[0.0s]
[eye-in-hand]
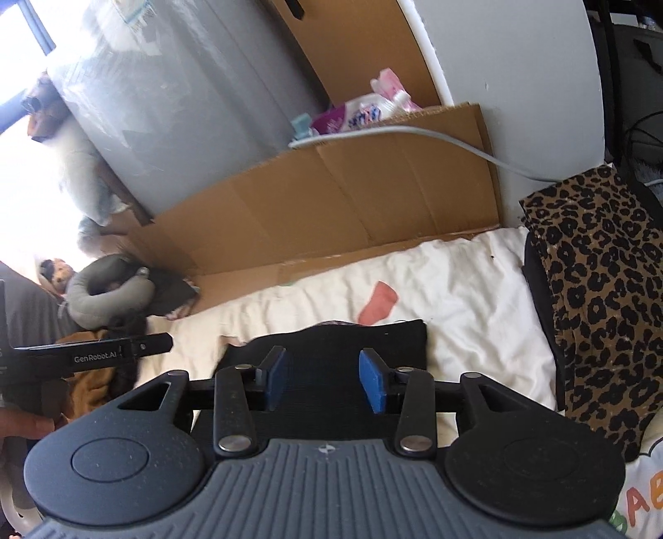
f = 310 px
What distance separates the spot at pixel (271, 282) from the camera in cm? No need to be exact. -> 65
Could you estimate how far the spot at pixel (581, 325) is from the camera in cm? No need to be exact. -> 21
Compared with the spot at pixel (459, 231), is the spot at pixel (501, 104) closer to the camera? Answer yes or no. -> Yes.
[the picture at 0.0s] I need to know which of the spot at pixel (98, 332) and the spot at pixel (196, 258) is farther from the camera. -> spot at pixel (196, 258)
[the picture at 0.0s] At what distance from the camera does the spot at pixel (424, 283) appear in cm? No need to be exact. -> 42
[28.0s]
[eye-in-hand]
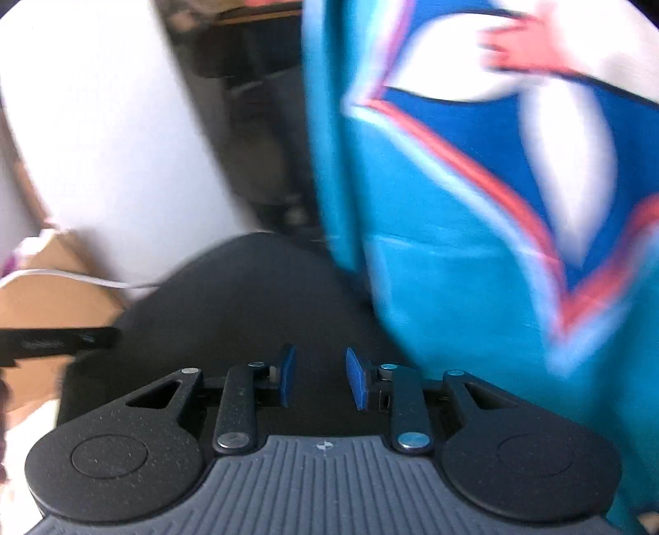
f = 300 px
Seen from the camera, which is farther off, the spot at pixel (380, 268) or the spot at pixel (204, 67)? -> spot at pixel (204, 67)
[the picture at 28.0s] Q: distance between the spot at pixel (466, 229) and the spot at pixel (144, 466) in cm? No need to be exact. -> 13
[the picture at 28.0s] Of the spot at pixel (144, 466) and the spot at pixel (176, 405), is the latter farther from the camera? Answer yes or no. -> Yes.
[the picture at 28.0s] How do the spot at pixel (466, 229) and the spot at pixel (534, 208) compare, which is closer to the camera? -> spot at pixel (534, 208)
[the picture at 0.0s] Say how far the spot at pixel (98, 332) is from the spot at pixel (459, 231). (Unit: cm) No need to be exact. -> 83
